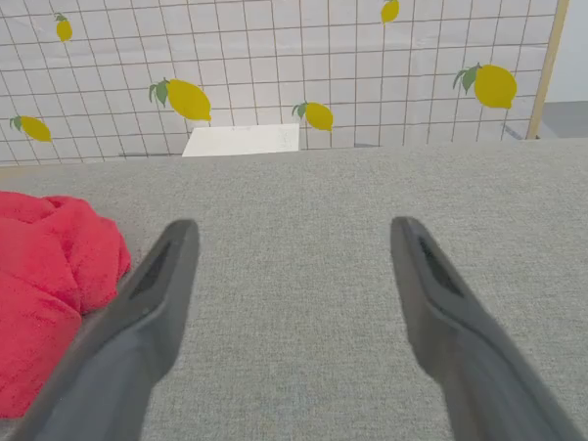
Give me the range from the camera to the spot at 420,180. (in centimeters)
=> Close to 39.2 cm.
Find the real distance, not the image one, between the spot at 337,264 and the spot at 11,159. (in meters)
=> That's roughly 0.996 m.
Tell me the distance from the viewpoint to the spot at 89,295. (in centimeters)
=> The camera is 27.4 cm from the spot at 89,295.
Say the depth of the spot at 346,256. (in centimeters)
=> About 31.9 cm.
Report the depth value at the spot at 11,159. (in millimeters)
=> It's about 1036 mm away.
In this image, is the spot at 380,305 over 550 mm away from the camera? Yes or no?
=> no
